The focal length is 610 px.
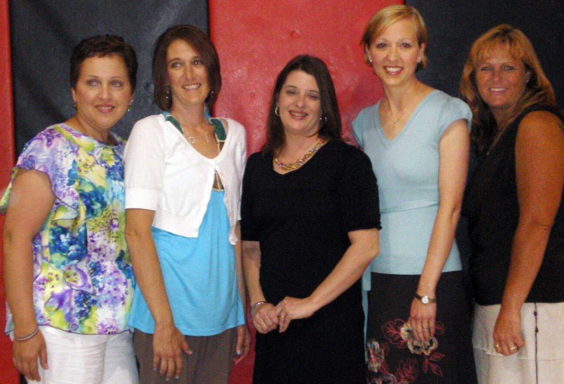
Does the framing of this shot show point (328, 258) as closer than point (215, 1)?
Yes

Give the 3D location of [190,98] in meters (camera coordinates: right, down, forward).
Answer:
(-0.30, -0.30, 2.01)

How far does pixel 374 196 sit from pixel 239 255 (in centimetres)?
53

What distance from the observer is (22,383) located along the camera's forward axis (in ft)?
8.64

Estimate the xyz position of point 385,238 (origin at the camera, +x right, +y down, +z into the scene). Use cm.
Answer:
(33, 15, 197)

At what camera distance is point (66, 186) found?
184cm

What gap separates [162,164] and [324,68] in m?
0.61

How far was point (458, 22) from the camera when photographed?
8.61 feet

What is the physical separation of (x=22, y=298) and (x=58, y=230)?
8.7 inches

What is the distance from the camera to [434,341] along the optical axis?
6.12ft

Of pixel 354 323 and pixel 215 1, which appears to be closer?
pixel 354 323

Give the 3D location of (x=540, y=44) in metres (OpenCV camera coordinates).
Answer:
(1.11, -0.63, 2.62)

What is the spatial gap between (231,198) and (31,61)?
120cm

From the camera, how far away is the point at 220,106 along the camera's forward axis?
2.67 meters

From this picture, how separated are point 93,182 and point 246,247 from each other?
541 mm

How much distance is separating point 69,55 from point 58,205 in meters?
1.02

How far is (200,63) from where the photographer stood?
2038 mm

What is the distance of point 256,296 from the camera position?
6.61 feet

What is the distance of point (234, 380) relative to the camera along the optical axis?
2656 mm

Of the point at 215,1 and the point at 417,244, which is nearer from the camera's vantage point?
the point at 417,244

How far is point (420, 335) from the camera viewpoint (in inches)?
73.3
